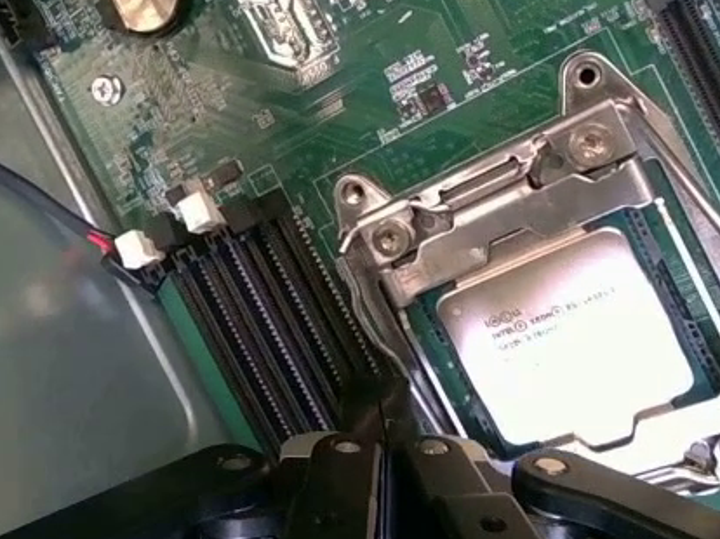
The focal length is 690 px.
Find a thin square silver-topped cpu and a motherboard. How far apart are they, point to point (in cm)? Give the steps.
Thin square silver-topped cpu: at (564, 341), depth ≈ 14.3 cm
Motherboard: at (336, 72), depth ≈ 15.5 cm
Difference across the image ≈ 7.5 cm
Depth difference = 15.5 − 14.3 = 1.2 cm
Total distance = √(difference across the image² + depth difference²) = √(7.5² + 1.2²) = 7.6 cm
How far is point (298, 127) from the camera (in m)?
0.161
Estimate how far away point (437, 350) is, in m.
0.156
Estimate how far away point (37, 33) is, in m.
0.175
